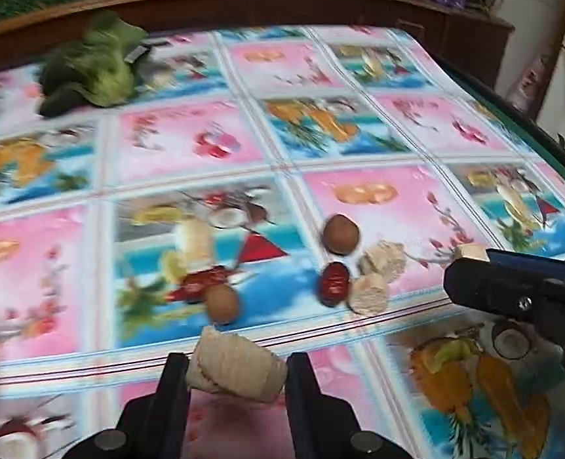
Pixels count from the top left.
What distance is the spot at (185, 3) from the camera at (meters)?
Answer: It's 1.047 m away.
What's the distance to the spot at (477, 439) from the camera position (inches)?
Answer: Close to 6.5 in.
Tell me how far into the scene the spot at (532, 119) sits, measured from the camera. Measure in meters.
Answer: 1.154 m, roughly.
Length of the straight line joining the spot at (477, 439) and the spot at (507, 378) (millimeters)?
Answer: My estimate is 46 mm.
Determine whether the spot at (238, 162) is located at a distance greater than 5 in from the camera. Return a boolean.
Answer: True
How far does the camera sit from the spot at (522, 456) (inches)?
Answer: That's 6.2 in.
